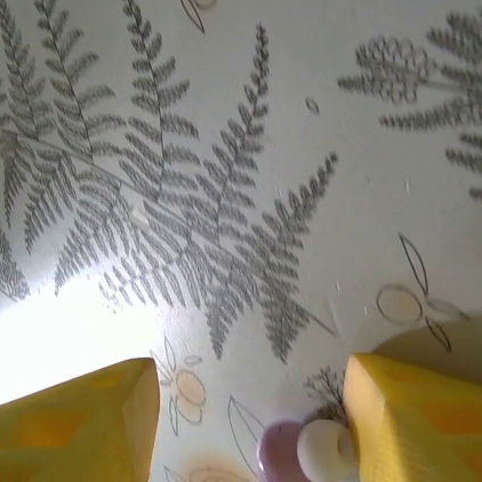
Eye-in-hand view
Does the end effector have to travel left to line up with the earbud located at [305, 451]? Answer: no
